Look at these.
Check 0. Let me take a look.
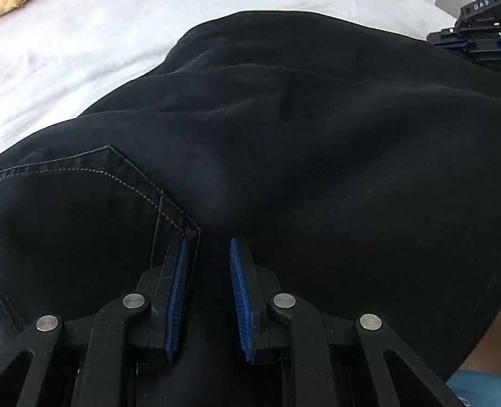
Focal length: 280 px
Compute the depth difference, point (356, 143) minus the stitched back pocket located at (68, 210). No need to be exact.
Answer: 0.02m.
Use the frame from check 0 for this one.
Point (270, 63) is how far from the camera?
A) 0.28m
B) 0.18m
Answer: B)
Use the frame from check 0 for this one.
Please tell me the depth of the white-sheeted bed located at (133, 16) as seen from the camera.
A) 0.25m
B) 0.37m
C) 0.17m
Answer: B)
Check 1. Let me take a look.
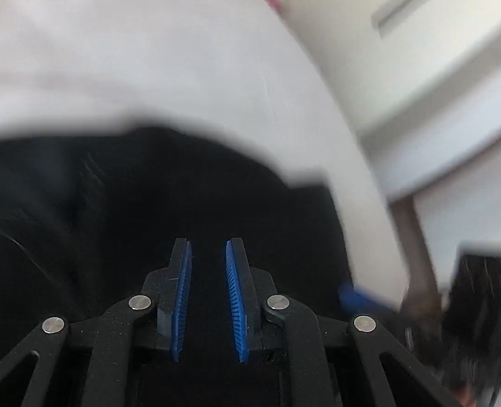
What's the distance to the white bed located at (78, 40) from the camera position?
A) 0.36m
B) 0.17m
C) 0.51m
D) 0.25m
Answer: D)
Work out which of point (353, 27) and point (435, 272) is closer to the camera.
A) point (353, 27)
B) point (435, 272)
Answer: A)
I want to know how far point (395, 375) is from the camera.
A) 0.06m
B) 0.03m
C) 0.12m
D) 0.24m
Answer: A)
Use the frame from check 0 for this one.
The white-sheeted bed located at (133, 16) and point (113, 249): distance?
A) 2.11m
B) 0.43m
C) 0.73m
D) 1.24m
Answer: B)
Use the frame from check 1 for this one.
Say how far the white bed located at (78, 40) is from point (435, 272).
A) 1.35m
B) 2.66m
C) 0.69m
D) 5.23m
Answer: B)
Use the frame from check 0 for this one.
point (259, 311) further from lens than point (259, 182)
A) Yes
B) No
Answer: B)
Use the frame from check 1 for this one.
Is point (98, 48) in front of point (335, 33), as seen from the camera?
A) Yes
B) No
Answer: A)
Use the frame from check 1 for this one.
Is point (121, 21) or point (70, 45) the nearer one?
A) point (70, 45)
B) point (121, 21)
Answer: A)
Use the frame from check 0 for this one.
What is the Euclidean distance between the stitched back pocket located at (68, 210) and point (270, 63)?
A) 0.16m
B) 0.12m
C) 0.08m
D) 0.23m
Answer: A)
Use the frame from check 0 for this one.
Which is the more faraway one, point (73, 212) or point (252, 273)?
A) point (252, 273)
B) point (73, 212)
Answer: B)
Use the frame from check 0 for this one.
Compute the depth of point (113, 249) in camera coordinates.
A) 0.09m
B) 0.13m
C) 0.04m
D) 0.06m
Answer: B)
